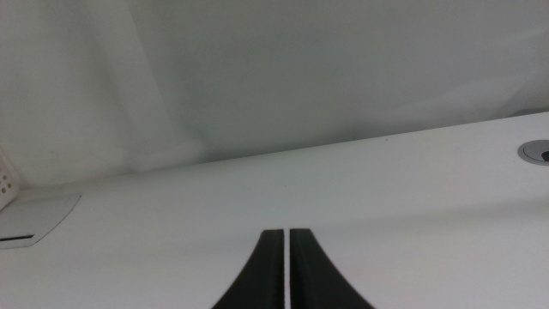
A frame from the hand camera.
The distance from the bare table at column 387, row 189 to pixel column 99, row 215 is 390 mm.
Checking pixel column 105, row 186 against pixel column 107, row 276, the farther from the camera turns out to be pixel column 105, row 186.
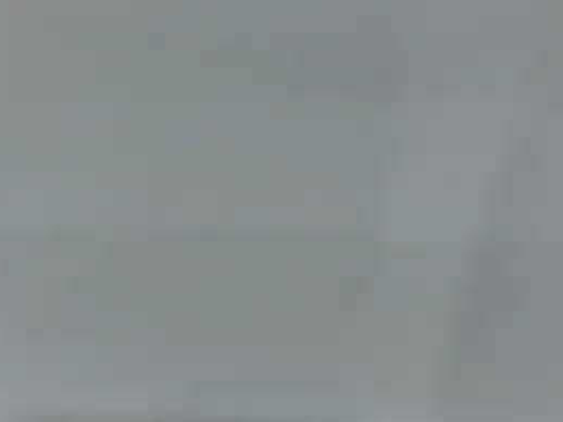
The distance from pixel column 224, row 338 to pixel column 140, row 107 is 80 mm.
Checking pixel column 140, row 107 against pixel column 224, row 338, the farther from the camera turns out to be pixel column 224, row 338.
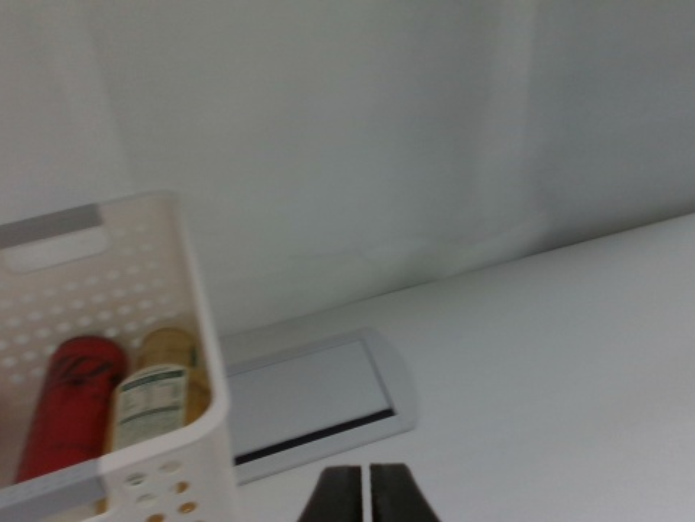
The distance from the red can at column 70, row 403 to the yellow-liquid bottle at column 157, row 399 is 60 mm.
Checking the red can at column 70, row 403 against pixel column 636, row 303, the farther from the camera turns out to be pixel column 636, row 303.
